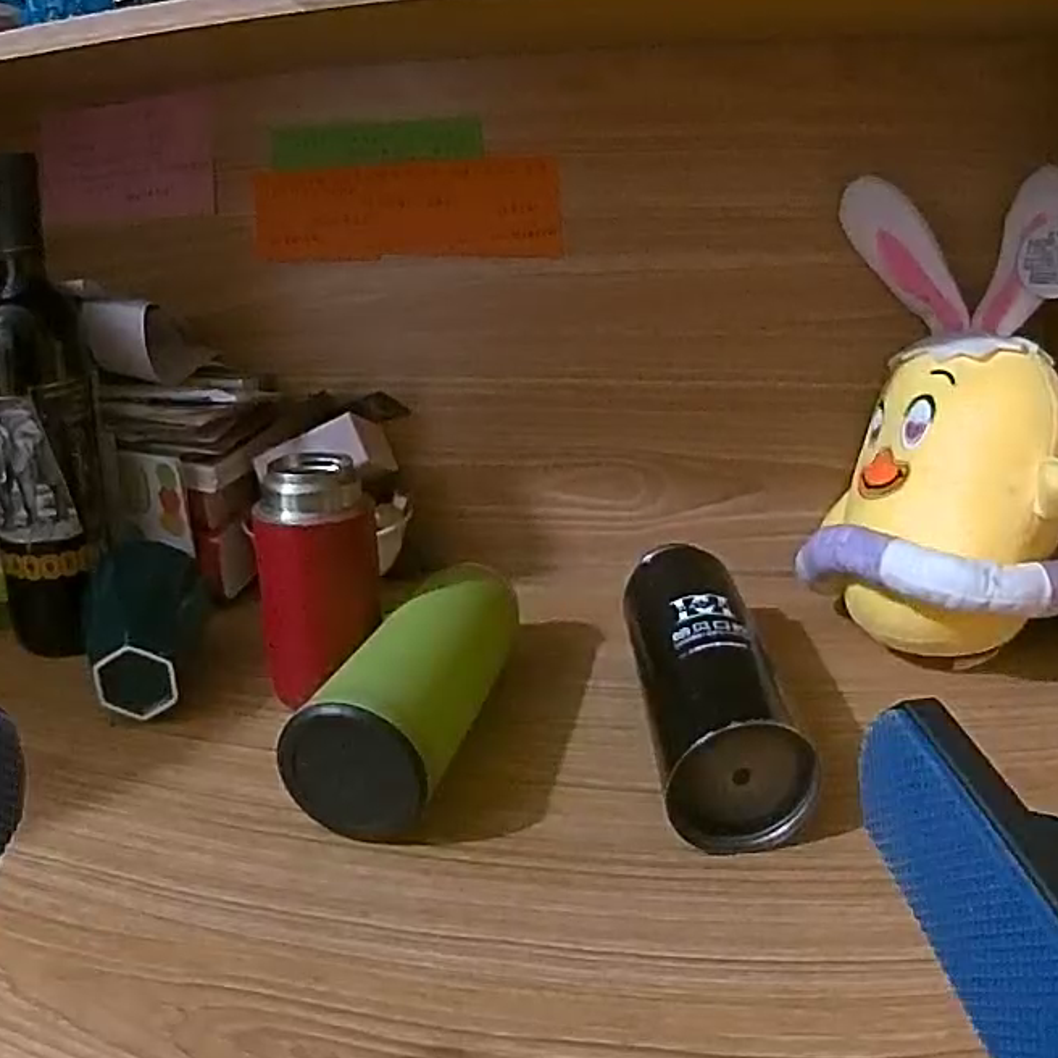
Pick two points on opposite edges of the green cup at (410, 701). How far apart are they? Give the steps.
True size ≈ 6.3 cm
Edges: (342, 665), (470, 733)
Size in the image = √((470 - 342)² + (733 - 665)²) = 145 px
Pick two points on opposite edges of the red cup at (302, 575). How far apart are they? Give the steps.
True size ≈ 6.1 cm
Edges: (256, 580), (378, 567)
Size in the image = √((378 - 256)² + (580 - 567)²) = 123 px
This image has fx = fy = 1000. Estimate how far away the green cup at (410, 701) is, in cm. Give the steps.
Depth = focal length · true size / size in the image = 1000 · 6.3 / 145 = 43.4 cm
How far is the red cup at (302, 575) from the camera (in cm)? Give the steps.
Depth = focal length · true size / size in the image = 1000 · 6.1 / 123 = 49.6 cm
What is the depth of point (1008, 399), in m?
0.45
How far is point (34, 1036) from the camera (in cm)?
27.4
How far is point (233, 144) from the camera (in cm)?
67.1
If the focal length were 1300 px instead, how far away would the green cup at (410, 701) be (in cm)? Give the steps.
Depth = focal length · true size / size in the image = 1300 · 6.3 / 145 = 56.5 cm
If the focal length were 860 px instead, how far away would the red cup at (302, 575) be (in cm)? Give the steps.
Depth = focal length · true size / size in the image = 860 · 6.1 / 123 = 42.7 cm
